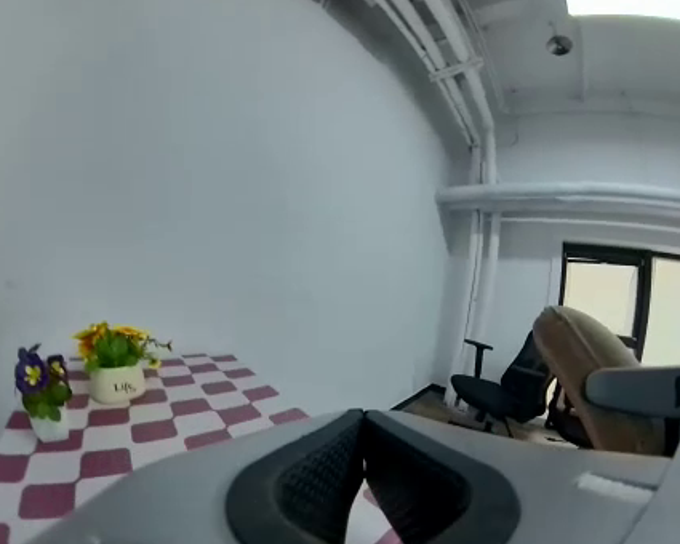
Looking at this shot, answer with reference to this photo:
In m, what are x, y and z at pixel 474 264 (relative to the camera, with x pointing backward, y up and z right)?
(-2.037, 0.086, 1.237)

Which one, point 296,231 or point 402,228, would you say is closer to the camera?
point 296,231

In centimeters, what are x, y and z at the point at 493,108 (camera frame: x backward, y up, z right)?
(-194.0, 170.9, 149.7)

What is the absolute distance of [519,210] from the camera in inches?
70.17

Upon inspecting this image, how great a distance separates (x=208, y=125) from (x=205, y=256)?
45.7 centimetres

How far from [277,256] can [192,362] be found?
50.3cm

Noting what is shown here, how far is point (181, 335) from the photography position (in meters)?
0.71

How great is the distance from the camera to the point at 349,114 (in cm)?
121.7

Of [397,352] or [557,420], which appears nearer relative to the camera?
[557,420]

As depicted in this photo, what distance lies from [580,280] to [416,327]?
5.493 feet

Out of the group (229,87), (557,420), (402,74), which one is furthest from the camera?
(402,74)

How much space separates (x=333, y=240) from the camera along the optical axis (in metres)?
1.20

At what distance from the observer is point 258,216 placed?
0.91 meters

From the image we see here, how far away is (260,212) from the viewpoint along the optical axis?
0.91 meters

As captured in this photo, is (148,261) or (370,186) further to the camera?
(370,186)

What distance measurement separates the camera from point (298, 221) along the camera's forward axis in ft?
3.42

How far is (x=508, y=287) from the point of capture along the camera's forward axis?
1.94 m

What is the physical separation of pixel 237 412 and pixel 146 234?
0.58m

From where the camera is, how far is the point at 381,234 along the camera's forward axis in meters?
1.49

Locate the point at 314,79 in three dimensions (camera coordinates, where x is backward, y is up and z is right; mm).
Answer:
(-1032, 945, -139)

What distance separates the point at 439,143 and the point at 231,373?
2.45 metres

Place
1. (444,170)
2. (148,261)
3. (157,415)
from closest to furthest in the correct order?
(157,415) < (148,261) < (444,170)

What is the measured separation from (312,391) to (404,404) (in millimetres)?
1219
